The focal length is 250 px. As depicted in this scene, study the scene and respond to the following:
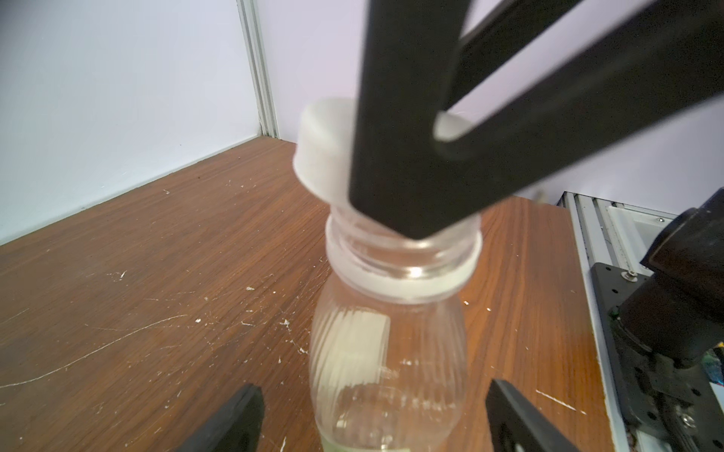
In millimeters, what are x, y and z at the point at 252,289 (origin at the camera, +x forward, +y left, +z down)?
(295, 128, 47)

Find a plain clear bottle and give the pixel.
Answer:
[388, 353]

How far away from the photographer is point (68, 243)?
1.123ft

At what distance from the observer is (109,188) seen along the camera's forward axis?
17.42 inches

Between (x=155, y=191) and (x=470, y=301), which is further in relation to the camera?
(x=155, y=191)

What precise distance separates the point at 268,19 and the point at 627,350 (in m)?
0.777

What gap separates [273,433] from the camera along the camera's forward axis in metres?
0.194

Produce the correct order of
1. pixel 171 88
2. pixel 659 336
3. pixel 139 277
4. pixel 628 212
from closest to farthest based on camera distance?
pixel 659 336, pixel 139 277, pixel 628 212, pixel 171 88

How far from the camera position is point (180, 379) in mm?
220

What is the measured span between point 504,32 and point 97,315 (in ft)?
1.279

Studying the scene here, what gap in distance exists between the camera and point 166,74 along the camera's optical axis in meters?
0.471

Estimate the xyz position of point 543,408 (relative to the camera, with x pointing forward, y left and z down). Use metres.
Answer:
(0.214, -0.153, 0.128)

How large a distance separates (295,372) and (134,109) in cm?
52.0

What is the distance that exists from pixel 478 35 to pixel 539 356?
276mm

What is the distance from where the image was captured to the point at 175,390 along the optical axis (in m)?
0.214

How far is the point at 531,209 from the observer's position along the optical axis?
1.450 ft

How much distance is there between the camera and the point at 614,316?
0.269m

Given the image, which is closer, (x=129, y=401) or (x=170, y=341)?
(x=129, y=401)
